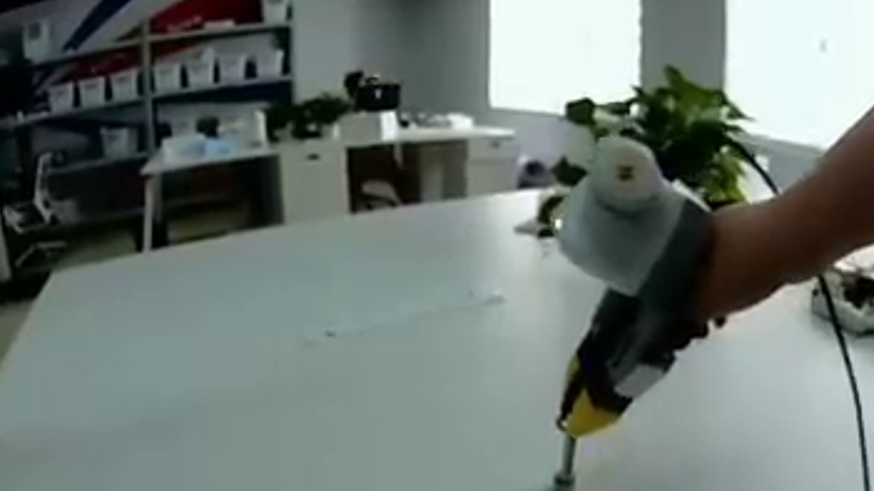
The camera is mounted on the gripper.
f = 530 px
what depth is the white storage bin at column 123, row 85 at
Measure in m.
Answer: 4.285 m.
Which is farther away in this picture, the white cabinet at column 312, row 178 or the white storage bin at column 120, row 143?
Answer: The white storage bin.
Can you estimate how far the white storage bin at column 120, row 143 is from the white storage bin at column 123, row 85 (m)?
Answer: 0.607 m.
